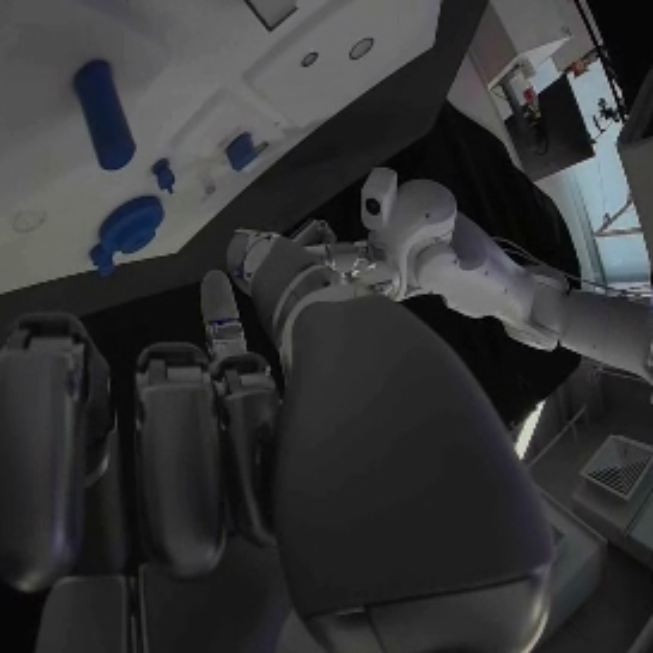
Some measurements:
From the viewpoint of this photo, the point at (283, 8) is 12.7 centimetres away.
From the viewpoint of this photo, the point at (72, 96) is 9.6 centimetres away.
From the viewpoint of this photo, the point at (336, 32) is 18.7 centimetres away.
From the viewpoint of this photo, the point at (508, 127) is 152.7 centimetres away.
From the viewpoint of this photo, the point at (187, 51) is 13.8 centimetres away.
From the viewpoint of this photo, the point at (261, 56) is 18.0 centimetres away.
